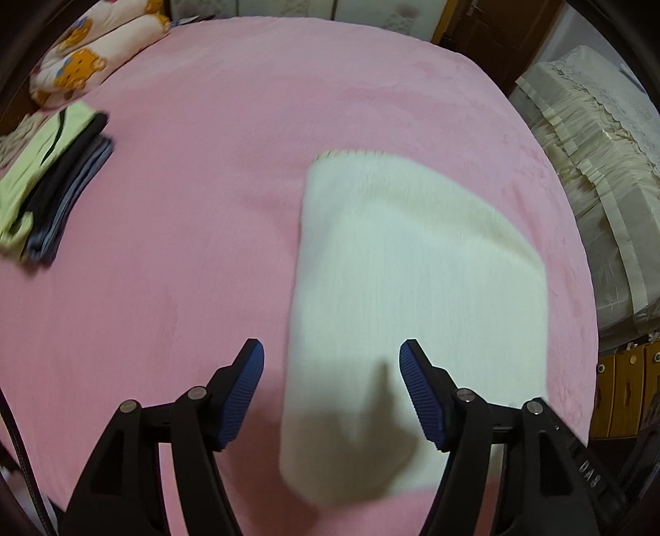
[request] So how far away from us is the surface at (226, 281) in this picture?
[reply] 211mm.
[request] what depth is the surface at (322, 286) at
[reply] 214mm.
[request] Distance between the surface at (322, 286) and the surface at (226, 281) please
[reply] 85mm.
[request] depth check: the surface at (527, 350) beyond the surface at (312, 141)?
[reply] No.
[request] is the surface at (382, 219) further away than 600mm from cam
[reply] No.
[request] The surface at (304, 372) and the surface at (367, 163): which one is nearer to the camera?
[reply] The surface at (304, 372).
